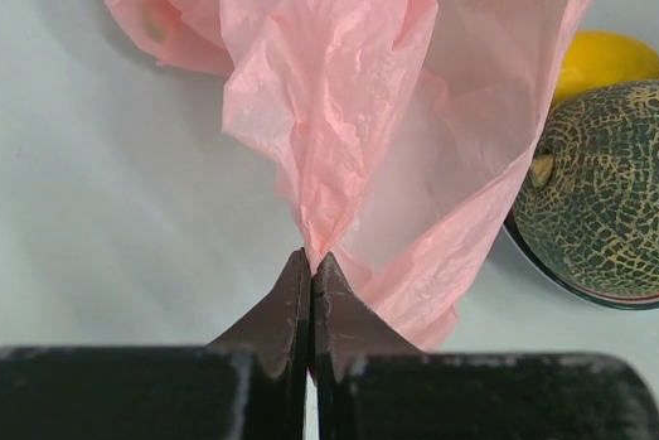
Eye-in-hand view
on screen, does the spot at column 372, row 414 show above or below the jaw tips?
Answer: below
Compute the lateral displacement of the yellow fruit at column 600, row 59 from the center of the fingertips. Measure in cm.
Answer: right 18.2 cm
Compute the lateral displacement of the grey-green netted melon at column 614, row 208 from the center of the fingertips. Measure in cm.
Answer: right 14.4 cm
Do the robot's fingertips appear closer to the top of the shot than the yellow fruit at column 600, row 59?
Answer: no
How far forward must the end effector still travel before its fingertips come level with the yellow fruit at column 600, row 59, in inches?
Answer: 7.4 in
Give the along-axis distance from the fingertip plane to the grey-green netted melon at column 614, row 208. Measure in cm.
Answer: 6.6 cm
